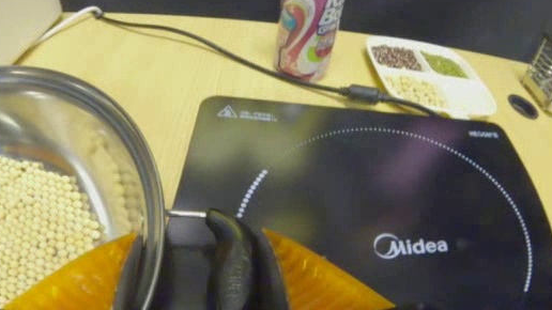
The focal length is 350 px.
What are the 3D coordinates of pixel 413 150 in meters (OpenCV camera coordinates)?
(0.107, -0.001, 0.250)

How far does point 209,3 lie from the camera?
1.744 ft

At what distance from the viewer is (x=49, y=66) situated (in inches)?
12.89

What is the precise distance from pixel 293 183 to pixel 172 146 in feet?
0.387

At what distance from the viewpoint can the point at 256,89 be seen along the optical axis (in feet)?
1.143

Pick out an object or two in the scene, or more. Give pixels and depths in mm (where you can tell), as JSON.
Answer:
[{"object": "black cable", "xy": [211, 48]}, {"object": "black induction cooktop", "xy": [393, 192], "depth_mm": 220}]

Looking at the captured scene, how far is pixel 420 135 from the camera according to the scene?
0.863ft

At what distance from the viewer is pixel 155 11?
0.532 metres

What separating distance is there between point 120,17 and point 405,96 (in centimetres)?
41.6

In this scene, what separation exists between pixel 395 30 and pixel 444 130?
0.406 m

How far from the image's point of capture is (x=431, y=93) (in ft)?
1.210

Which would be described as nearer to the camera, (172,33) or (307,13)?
(307,13)

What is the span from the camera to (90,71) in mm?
333

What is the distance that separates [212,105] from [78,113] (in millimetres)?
100

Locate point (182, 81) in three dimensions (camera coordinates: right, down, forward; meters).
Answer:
(-0.097, -0.087, 0.341)

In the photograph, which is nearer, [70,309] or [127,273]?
[70,309]

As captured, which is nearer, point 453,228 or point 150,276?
point 150,276

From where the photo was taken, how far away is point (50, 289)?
0.083 m
